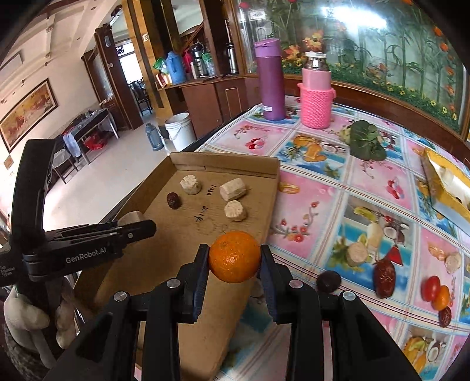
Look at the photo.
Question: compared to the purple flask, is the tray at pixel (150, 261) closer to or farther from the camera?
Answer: closer

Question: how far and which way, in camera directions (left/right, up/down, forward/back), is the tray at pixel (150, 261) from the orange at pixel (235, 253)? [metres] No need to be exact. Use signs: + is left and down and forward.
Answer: [0.11, 0.05, 0.10]

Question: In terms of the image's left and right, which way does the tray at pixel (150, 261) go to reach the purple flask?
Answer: right

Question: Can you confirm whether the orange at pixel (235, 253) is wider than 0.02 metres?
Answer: yes

